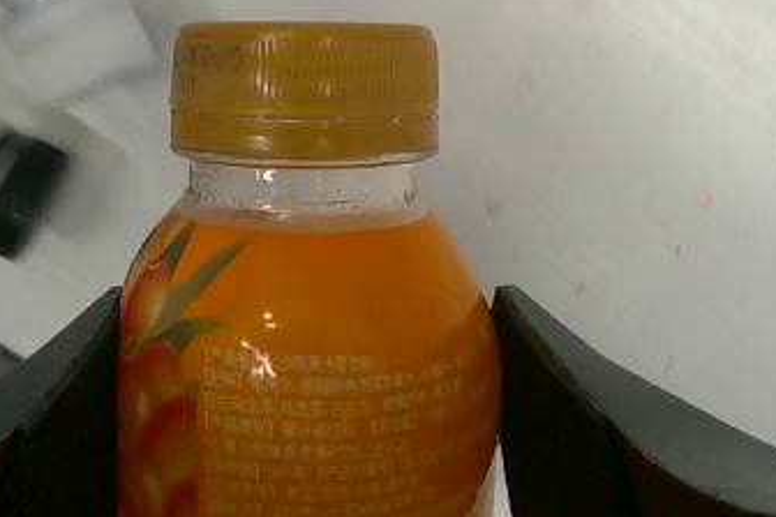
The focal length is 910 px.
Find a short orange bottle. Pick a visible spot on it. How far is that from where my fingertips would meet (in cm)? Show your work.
Where the fingertips would meet: pixel (319, 294), depth ≈ 14.9 cm
Short orange bottle: pixel (310, 402), depth ≈ 10.7 cm
Forward = object depth - fingertip depth = 10.7 - 14.9 = -4.2 cm
Right of the fingertips ≈ -0.1 cm
Down from the fingertips ≈ 0.8 cm
Straight-line distance = sqrt(forward^2 + right^2 + down^2) = sqrt((-4.2)^2 + (-0.1)^2 + 0.8^2) = 4.3 cm
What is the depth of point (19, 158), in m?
0.229
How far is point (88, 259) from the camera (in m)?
0.258
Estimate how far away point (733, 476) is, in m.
0.071
